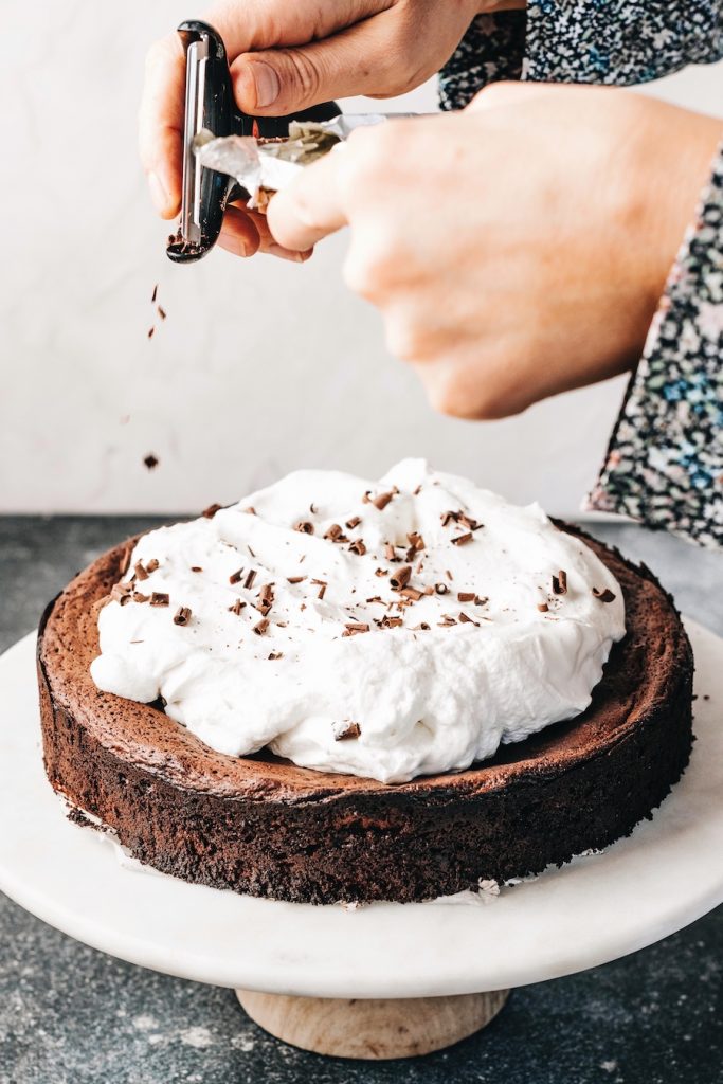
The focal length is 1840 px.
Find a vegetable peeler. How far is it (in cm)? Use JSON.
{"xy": [216, 122], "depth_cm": 65.0}
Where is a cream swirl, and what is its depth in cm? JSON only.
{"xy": [364, 625], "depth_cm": 64.3}
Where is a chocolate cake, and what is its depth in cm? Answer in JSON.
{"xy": [363, 814], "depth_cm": 60.8}
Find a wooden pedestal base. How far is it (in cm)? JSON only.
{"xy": [373, 1023], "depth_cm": 69.2}
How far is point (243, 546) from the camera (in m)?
0.703
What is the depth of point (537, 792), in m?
0.616
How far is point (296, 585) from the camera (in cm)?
67.8
